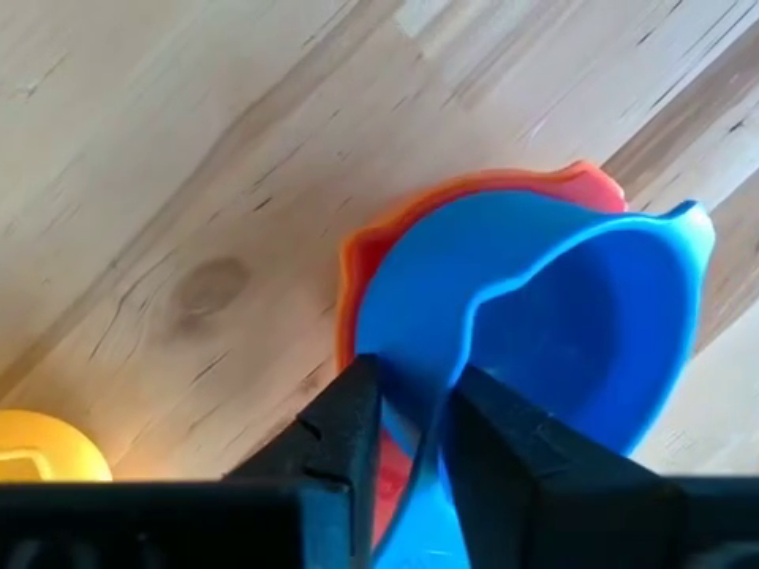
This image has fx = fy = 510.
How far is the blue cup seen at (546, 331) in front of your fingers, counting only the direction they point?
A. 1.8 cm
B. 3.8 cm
B. 3.8 cm
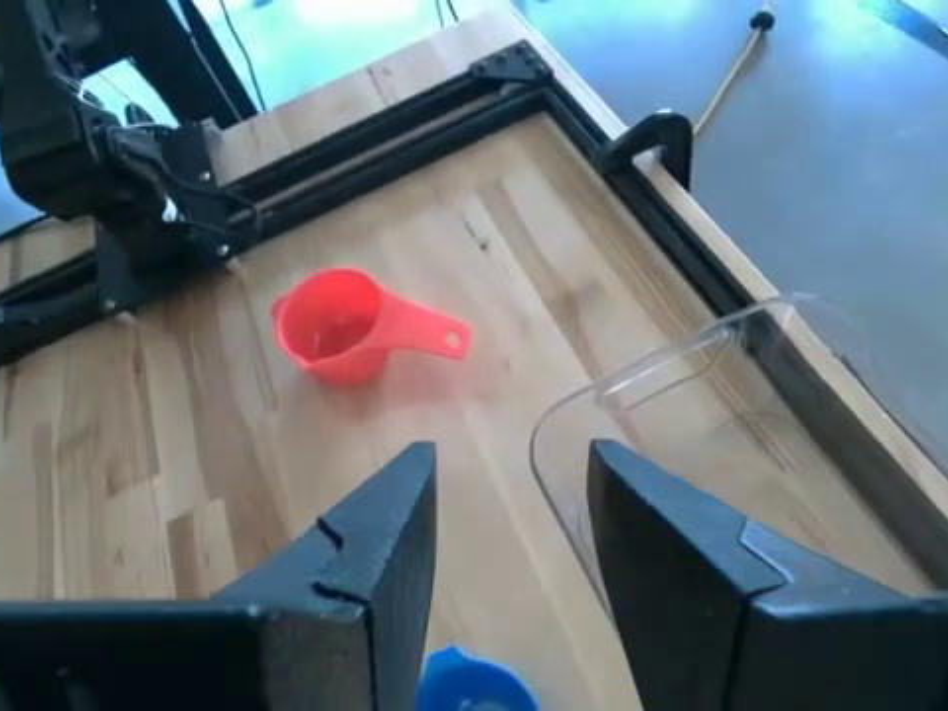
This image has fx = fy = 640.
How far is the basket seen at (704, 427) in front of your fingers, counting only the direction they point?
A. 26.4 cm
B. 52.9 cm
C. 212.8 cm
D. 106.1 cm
A. 26.4 cm
